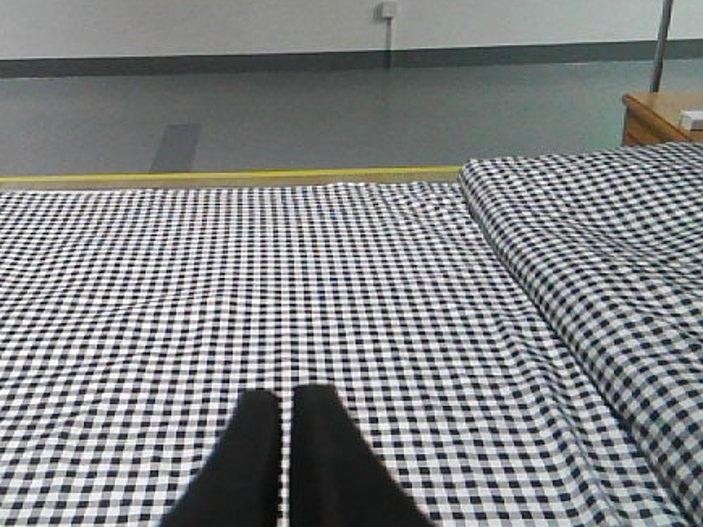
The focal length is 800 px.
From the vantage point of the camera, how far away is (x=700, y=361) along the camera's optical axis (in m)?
0.83

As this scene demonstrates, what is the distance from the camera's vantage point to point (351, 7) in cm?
429.9

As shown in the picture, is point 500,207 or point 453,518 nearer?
point 453,518

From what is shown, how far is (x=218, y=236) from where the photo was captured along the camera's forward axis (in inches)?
50.30

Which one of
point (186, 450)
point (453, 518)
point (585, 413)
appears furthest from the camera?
point (585, 413)

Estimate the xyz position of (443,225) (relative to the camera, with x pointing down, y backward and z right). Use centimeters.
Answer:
(-6.1, -132.0, 14.8)

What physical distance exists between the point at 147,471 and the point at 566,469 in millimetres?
398

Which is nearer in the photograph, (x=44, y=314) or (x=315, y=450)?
(x=315, y=450)

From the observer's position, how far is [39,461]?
0.78 meters

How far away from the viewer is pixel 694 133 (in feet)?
5.82

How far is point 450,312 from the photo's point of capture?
3.489 ft

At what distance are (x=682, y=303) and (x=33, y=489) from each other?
0.72m

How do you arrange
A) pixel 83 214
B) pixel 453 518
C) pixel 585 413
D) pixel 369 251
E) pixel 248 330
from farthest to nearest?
pixel 83 214, pixel 369 251, pixel 248 330, pixel 585 413, pixel 453 518

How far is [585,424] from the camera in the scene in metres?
0.86

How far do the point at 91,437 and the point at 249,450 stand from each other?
0.78 m

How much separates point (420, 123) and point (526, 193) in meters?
2.23

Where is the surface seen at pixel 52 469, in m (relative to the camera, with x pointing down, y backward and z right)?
(0.201, -0.768, -0.291)

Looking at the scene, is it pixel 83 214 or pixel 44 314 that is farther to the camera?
pixel 83 214

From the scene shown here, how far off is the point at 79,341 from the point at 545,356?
0.57 m

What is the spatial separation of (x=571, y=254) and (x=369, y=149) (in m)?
2.16

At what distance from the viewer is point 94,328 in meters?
1.01

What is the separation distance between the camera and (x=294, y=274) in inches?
45.57

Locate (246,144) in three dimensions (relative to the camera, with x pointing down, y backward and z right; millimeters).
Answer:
(-483, -3233, -428)
